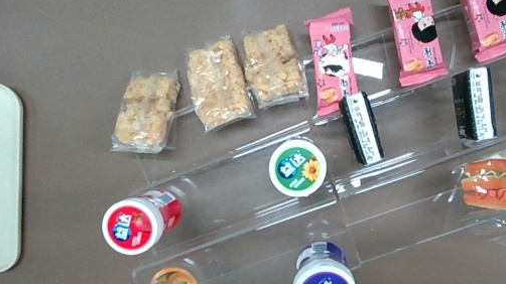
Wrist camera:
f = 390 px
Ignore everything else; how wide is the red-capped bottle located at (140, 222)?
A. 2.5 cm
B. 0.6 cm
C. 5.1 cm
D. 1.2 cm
C
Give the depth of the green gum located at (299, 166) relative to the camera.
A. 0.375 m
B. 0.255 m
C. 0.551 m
A
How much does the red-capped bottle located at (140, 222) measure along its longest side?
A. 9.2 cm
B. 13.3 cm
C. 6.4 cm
A
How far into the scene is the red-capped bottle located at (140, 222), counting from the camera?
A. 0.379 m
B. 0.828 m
A
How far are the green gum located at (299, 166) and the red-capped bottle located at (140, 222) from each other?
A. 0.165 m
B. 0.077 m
A
